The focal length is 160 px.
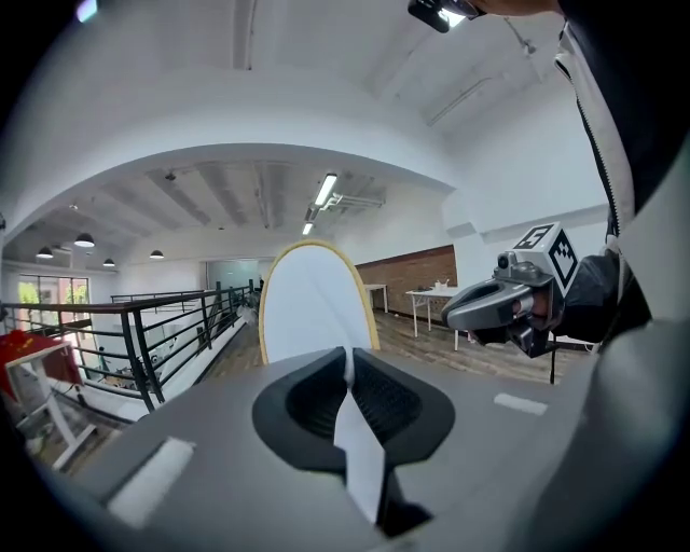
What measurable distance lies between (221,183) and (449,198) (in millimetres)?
4641

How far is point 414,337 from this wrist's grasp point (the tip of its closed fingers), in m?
2.698

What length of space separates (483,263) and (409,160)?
1.604m

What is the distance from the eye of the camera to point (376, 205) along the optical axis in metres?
3.780

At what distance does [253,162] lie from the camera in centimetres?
241.6

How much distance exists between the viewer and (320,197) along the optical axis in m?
3.323

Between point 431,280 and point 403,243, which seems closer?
point 431,280

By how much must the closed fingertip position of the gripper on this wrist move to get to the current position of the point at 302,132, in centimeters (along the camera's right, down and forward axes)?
(-38.1, -121.9, 98.7)

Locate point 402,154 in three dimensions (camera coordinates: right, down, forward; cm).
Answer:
(60.2, -125.2, 148.9)

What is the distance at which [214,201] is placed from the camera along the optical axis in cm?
361.8

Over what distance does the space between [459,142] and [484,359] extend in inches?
114.01

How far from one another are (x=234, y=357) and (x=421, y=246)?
144.22 inches

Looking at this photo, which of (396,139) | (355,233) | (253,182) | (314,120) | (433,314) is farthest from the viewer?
(355,233)

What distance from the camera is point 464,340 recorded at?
6.374 feet

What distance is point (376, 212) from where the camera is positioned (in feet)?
13.187

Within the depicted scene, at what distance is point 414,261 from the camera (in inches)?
125.25

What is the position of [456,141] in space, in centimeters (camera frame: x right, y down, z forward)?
(163.1, -191.8, 175.9)

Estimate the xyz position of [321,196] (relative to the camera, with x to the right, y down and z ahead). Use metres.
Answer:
(-0.534, -1.576, 3.273)

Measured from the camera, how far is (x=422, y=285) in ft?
10.039

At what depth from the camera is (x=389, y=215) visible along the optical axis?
3.598 m

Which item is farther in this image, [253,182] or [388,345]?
[253,182]

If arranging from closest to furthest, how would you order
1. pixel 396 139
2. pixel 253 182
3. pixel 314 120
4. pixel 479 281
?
pixel 314 120 < pixel 396 139 < pixel 479 281 < pixel 253 182

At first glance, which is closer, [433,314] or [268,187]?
[433,314]

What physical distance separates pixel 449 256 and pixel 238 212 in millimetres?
6013

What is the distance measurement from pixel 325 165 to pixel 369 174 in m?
0.482

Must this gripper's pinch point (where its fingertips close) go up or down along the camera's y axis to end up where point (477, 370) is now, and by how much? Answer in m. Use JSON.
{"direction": "down", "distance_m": 0.963}

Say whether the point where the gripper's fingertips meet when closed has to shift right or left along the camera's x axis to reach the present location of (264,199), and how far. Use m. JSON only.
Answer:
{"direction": "left", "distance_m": 2.203}
